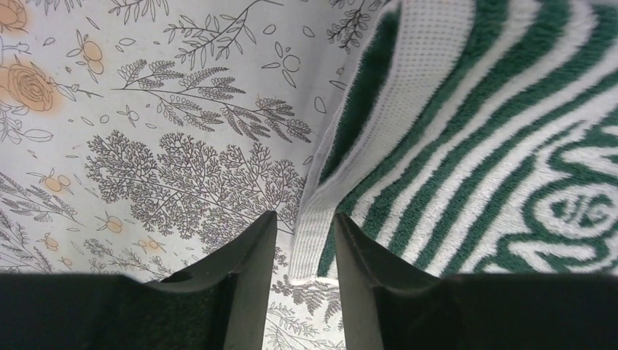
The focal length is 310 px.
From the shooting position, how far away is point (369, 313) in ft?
0.225

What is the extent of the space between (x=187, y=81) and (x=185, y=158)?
0.046 metres

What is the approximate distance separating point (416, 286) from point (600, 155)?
0.117 metres

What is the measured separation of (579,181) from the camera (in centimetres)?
13.3

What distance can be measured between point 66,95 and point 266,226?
0.150m

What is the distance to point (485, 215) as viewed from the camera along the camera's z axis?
14.8 cm

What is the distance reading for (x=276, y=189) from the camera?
0.608 feet

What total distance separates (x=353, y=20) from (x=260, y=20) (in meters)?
0.042

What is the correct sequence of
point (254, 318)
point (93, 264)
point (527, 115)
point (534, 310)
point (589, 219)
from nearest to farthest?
point (534, 310) < point (254, 318) < point (527, 115) < point (589, 219) < point (93, 264)

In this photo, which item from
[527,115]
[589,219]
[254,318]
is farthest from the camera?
[589,219]

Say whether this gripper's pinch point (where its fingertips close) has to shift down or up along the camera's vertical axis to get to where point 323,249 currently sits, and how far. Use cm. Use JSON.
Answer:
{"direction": "down", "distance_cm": 2.2}

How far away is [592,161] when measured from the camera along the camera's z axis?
0.420 feet

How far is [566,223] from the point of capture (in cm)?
14.3

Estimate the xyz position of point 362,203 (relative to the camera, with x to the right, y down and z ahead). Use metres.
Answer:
(0.026, 0.013, 0.156)

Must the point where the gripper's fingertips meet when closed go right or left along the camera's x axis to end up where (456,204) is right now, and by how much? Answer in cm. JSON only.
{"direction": "right", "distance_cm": 7.2}

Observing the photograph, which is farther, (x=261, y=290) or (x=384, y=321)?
(x=261, y=290)

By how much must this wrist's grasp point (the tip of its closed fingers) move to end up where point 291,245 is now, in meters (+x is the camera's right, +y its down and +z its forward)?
(-0.010, 0.024, 0.055)

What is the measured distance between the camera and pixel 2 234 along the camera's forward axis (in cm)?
24.8

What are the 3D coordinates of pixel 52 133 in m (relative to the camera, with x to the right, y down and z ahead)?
(-0.160, -0.028, 0.192)

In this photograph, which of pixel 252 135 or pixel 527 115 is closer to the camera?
pixel 527 115

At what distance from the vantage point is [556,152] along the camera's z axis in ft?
0.419

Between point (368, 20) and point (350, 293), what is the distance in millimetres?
112

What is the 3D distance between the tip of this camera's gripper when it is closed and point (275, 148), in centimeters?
4.6

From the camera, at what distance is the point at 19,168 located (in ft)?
0.691

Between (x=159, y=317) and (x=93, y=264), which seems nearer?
(x=159, y=317)

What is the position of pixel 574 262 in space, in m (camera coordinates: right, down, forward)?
(0.128, 0.041, 0.151)

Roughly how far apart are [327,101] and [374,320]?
0.115 metres
